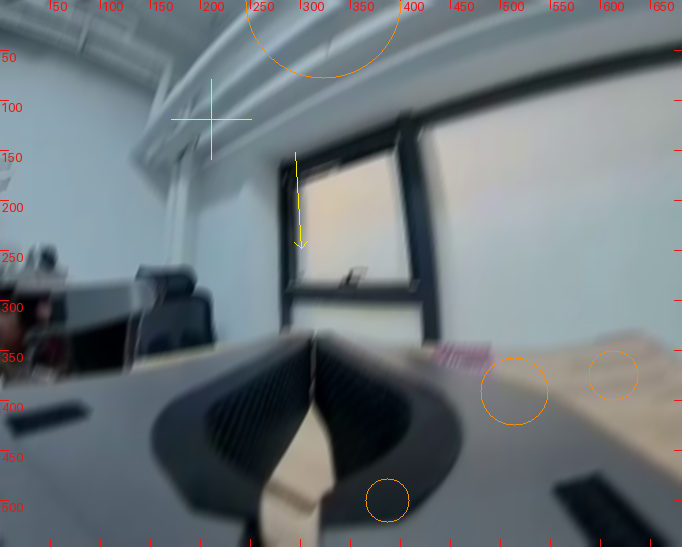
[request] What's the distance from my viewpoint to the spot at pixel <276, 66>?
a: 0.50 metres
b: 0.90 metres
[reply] b
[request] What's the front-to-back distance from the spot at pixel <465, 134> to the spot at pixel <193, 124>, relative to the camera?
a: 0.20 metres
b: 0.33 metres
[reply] a
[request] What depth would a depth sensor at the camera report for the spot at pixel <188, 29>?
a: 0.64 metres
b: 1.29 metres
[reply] b
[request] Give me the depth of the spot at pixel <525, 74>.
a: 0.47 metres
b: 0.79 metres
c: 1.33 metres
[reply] b
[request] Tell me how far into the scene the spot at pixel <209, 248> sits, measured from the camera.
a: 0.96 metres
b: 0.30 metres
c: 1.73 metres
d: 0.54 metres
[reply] c
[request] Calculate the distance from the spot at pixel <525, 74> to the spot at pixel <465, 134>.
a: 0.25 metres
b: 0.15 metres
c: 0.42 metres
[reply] c
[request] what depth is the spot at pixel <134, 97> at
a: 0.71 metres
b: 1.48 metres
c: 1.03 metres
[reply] b
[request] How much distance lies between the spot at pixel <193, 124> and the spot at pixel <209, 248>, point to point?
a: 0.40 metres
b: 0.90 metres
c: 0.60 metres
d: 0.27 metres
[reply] b
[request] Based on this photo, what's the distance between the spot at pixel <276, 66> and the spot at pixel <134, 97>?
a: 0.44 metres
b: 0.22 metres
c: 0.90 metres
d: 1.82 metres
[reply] d
